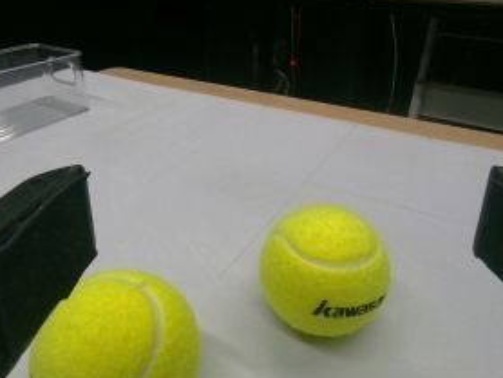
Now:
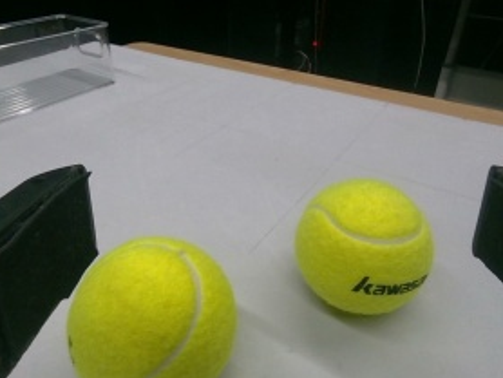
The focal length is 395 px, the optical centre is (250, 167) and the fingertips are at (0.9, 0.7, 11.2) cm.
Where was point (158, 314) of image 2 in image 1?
[117, 347]
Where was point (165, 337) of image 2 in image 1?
[124, 370]
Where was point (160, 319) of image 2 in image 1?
[119, 352]
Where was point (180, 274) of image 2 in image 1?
[140, 306]
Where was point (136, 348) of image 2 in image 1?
out of view
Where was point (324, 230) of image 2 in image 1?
[284, 256]
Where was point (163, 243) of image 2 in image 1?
[125, 276]
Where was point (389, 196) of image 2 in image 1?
[346, 220]
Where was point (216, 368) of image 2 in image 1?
out of view
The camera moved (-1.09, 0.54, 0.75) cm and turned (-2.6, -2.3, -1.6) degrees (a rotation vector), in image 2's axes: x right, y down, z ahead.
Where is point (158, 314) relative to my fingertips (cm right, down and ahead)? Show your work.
In image 1: (117, 347)
Lens distortion: small
Without the rotation = (117, 347) rotated by (2.6, 2.3, 1.6) degrees = (132, 320)
Parallax in x = 132 - 158 = -26 px
Pixels from centre = 132 - 250 = -118 px
Depth = (focal length · move right - pixels from centre · move ahead) / parallax = (395 · (-1.09) - (-118) · 0.75) / (-26) = (-430.55 - (-88.5)) / (-26) = -342.05 / (-26) = 13.2 cm
Right of the camera = (x - centre x) · depth / focal length = (158 - 250) · 13.2 / 395 = -3.1 cm
Down from the camera = (y - centre y) · depth / focal length = (314 - 167) · 13.2 / 395 = 4.9 cm
From the fingertips = (right, down, depth) - fingertips = (-3.1, 4.9, 13.2) - (0.9, 0.7, 11.2) = (-4.0, 4.2, 2.0) cm
Between the fingers? no
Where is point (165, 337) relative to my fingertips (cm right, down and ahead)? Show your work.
In image 1: (124, 370)
Lens distortion: small
Without the rotation = (124, 370) rotated by (2.6, 2.3, 1.6) degrees = (139, 342)
Parallax in x = 139 - 165 = -26 px
Pixels from centre = 139 - 250 = -111 px
Depth = (focal length · move right - pixels from centre · move ahead) / parallax = (395 · (-1.09) - (-111) · 0.75) / (-26) = (-430.55 - (-83.25)) / (-26) = -347.3 / (-26) = 13.4 cm
Right of the camera = (x - centre x) · depth / focal length = (165 - 250) · 13.4 / 395 = -2.9 cm
Down from the camera = (y - centre y) · depth / focal length = (337 - 167) · 13.4 / 395 = 5.8 cm
From the fingertips = (right, down, depth) - fingertips = (-2.9, 5.8, 13.4) - (0.9, 0.7, 11.2) = (-3.8, 5.1, 2.2) cm
Between the fingers? no
